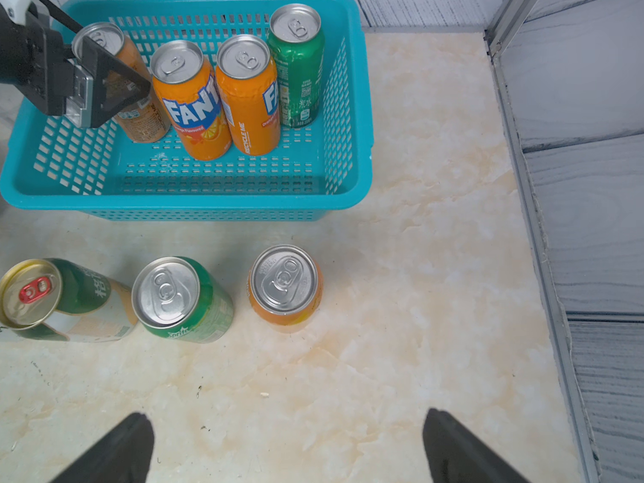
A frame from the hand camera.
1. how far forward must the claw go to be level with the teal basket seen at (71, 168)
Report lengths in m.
0.266 metres
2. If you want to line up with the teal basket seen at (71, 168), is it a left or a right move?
left
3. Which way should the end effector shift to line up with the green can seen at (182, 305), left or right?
left
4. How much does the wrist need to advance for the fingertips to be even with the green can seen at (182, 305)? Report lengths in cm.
11.9 centimetres
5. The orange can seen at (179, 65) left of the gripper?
yes
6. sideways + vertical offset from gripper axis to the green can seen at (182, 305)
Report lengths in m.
0.084 metres left / 0.045 metres down
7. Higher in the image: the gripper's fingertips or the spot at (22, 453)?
the gripper's fingertips
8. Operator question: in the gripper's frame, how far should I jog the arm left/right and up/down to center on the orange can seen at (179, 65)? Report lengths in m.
0.110 metres left / 0.117 metres up
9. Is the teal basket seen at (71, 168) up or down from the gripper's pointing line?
up
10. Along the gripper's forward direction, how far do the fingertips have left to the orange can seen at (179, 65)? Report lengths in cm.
26.5 centimetres
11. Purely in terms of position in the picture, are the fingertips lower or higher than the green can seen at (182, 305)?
lower
